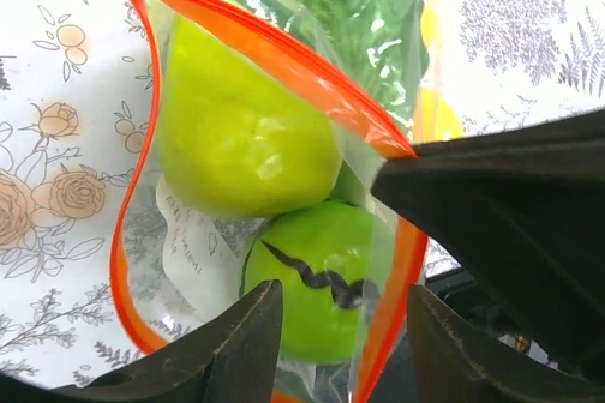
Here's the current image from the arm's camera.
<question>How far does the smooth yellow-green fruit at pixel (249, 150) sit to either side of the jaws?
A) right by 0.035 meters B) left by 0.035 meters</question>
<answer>B</answer>
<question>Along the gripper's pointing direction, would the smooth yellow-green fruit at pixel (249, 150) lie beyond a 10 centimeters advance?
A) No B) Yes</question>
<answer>A</answer>
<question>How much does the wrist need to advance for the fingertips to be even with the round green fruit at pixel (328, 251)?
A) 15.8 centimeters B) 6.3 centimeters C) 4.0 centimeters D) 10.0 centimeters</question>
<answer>C</answer>
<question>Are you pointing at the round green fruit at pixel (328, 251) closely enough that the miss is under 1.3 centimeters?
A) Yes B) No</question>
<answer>B</answer>
